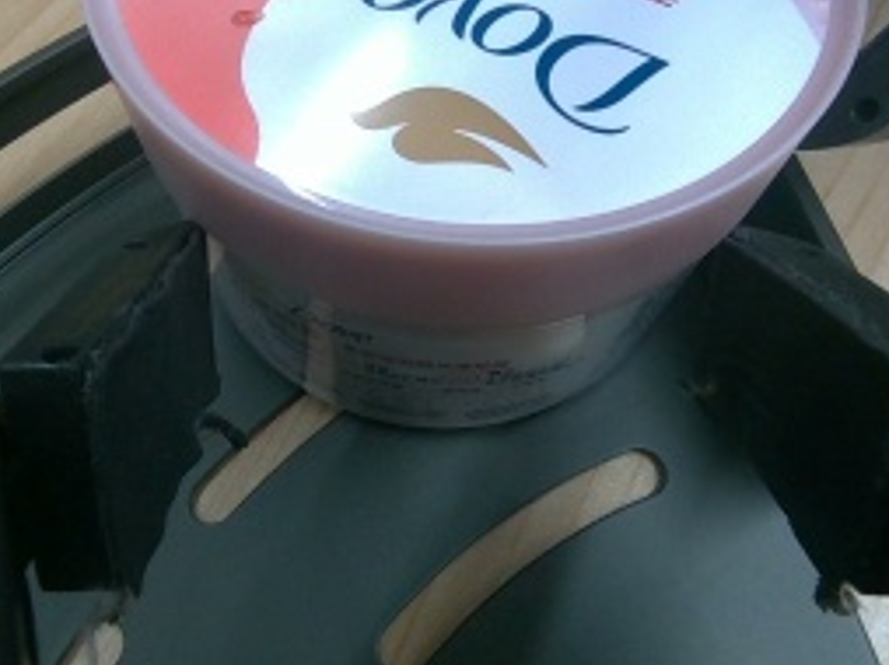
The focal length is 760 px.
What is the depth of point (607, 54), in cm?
8.6
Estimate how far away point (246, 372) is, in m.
0.143
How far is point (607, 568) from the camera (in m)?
0.125
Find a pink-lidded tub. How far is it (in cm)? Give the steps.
Location: (477, 43)
Edges: (138, 127), (806, 127)
Size in the image = 806 - 138 = 668 px
True size ~ 7.2 cm
Distance from the camera = focal length * true size / size in the image = 760 * 7.2 / 668 = 8.2 cm
